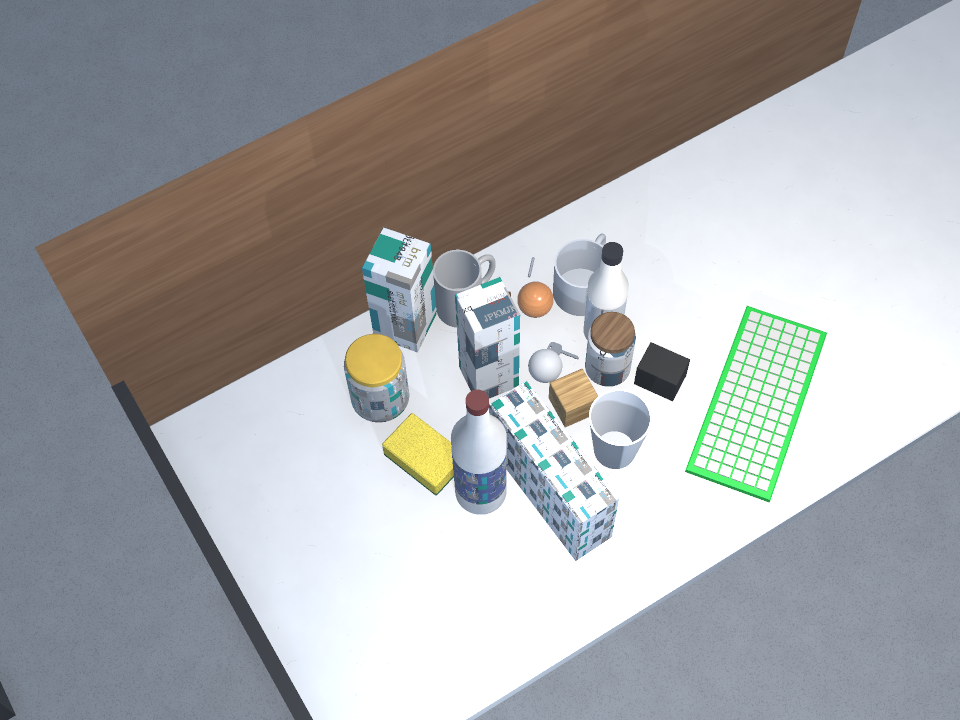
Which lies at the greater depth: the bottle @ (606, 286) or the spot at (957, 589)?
the spot at (957, 589)
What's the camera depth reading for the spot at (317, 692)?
about 1.90 metres
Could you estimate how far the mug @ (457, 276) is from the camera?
about 2.16 metres
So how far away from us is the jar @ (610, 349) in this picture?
about 2.01 metres
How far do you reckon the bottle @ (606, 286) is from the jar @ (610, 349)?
about 0.09 metres
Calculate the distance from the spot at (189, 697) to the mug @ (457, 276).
about 1.09 metres
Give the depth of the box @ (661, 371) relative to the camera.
about 2.06 metres
